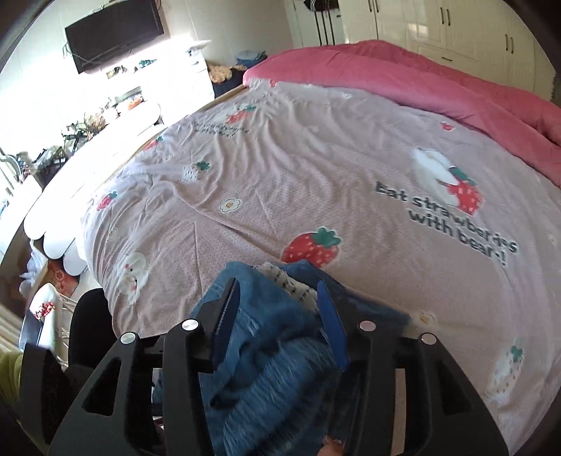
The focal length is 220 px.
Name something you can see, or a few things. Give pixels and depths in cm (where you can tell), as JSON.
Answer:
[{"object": "pants", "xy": [276, 350], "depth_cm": 13.5}, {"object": "pink duvet", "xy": [438, 87]}, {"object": "wall television", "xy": [112, 31]}, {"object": "strawberry-print cover", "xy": [315, 182], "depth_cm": 32.1}]

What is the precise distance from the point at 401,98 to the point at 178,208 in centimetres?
62.0

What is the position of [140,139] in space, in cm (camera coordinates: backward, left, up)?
(-111.2, 91.4, 60.7)

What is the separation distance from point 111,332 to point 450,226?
530 millimetres

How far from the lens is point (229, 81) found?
1.460m

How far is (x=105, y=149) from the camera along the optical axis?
962mm

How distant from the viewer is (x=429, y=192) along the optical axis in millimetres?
264

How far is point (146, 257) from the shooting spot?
29.5cm

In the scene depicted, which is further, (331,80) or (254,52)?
(254,52)

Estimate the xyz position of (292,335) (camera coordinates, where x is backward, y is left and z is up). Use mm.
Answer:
(-143, -10, -76)

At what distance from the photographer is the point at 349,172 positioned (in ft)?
1.062

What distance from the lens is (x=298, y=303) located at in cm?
16.3

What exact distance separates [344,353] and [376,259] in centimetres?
18.6

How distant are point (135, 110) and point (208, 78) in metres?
0.659

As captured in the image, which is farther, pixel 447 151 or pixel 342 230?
pixel 447 151

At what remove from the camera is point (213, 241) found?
0.288m

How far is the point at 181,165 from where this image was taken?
438 millimetres

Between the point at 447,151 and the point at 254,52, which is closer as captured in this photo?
the point at 447,151
